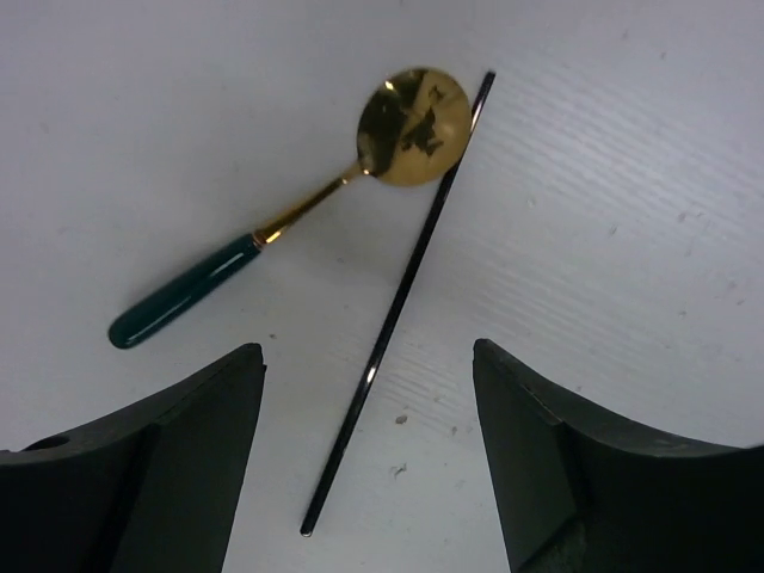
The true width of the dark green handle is 0.013 metres.
